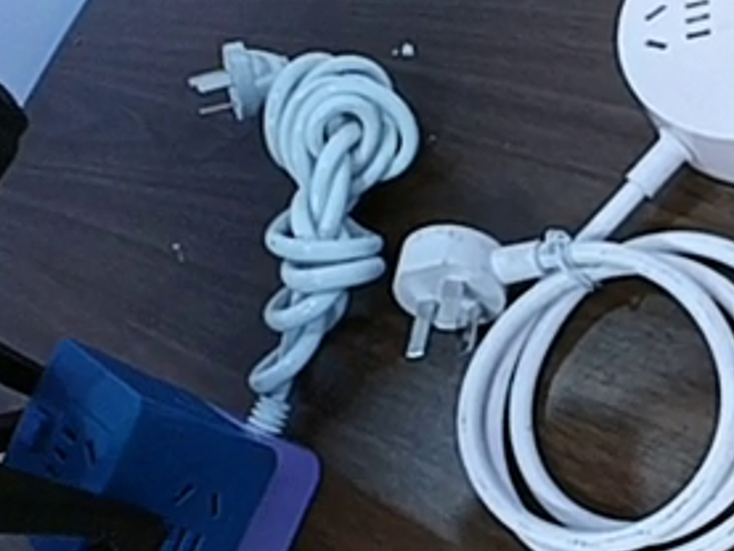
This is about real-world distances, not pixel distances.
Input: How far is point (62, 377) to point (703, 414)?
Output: Looks like 0.193 m.
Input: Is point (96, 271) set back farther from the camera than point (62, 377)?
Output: Yes.
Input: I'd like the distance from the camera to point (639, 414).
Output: Its depth is about 0.250 m.
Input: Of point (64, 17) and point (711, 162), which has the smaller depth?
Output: Point (711, 162) is closest.
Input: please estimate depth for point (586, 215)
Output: I'd say 0.289 m.
